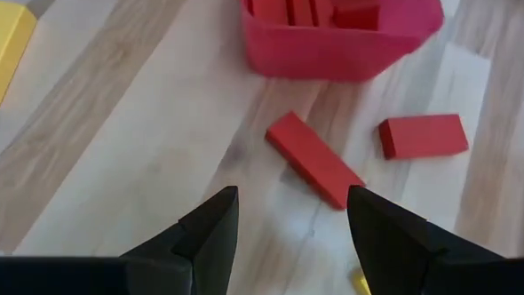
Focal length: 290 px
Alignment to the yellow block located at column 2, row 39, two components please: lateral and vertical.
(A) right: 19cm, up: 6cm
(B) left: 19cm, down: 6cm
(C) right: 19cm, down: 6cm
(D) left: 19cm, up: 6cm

D

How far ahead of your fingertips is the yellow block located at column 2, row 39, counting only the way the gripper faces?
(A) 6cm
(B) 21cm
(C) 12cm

C

